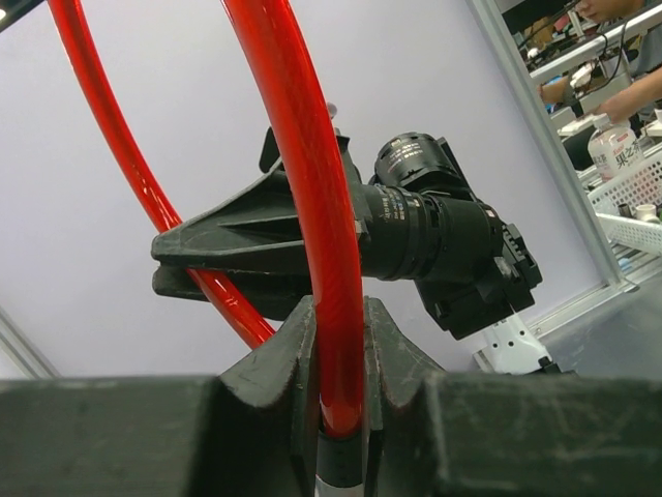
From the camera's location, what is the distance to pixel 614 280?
795 millimetres

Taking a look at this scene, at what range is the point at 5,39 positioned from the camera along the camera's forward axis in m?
0.74

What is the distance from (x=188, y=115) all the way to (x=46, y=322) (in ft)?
1.58

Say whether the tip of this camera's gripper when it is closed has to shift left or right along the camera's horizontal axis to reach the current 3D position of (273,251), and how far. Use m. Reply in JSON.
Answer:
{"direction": "left", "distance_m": 0.029}

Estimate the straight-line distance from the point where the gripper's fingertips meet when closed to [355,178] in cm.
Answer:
11.9

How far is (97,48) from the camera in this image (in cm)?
74.3

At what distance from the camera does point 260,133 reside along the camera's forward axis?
2.512 ft

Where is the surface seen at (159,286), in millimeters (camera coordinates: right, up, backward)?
(-79, -17, -208)

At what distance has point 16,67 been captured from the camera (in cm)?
75.3

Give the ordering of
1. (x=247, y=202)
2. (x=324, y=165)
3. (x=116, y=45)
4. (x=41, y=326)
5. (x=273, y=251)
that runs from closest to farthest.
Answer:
(x=324, y=165) < (x=273, y=251) < (x=247, y=202) < (x=116, y=45) < (x=41, y=326)

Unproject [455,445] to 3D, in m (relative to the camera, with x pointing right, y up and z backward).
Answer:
(0.009, -0.014, -0.032)

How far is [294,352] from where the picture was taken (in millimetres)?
95

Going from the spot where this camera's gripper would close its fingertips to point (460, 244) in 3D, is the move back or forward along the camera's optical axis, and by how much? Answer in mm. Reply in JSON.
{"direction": "forward", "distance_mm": 125}

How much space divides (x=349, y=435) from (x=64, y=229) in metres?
0.85

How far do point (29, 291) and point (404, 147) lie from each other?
814 millimetres

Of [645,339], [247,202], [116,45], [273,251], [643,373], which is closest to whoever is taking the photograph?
[273,251]

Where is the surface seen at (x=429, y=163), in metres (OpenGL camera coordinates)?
(0.071, 0.061, -0.316)

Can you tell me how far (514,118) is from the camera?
2.446ft

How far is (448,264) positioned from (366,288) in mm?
559

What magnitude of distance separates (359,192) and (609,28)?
0.84 m

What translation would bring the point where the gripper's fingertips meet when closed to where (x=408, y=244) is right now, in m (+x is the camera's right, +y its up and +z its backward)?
(0.043, 0.021, -0.110)

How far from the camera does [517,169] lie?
76.7 centimetres

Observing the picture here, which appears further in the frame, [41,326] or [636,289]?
[41,326]

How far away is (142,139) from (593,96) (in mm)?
834

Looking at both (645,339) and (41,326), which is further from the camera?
(41,326)

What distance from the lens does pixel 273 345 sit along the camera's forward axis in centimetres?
9.9
